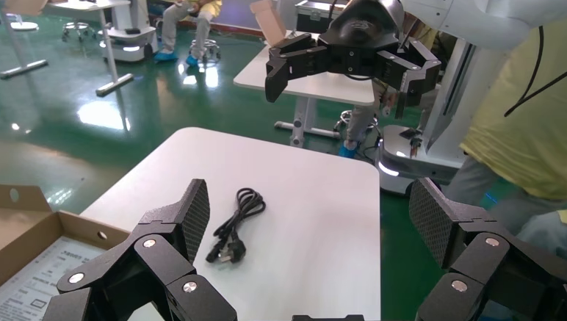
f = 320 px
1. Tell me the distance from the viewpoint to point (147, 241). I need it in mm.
105 millimetres
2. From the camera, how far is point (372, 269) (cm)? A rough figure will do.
57 centimetres
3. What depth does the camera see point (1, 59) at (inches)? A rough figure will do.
139 inches
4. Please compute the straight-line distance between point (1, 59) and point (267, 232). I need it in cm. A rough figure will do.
440 centimetres
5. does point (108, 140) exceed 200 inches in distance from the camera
no
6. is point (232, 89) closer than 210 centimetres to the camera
no
